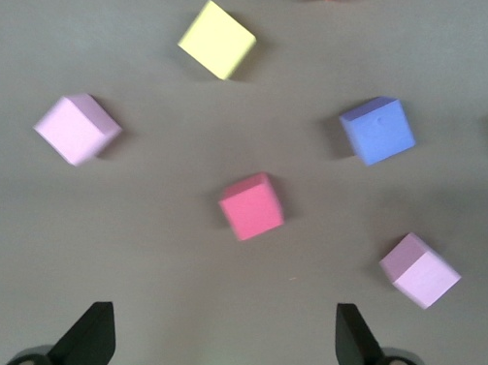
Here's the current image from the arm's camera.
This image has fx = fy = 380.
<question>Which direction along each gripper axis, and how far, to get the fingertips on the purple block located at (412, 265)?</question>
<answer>right by 8.8 in / down by 2.9 in / forward by 12.4 in</answer>
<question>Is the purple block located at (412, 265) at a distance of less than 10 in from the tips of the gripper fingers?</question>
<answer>no</answer>
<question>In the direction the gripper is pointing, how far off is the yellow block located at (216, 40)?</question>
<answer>10.6 in</answer>
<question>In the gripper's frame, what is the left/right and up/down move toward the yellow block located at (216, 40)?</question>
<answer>left by 1.0 in / up by 7.8 in</answer>
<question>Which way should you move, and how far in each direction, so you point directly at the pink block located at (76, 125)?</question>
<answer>left by 7.9 in / up by 4.2 in</answer>
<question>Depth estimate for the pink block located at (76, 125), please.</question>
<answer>18.0 in</answer>
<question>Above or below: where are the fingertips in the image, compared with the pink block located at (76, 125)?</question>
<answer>below</answer>
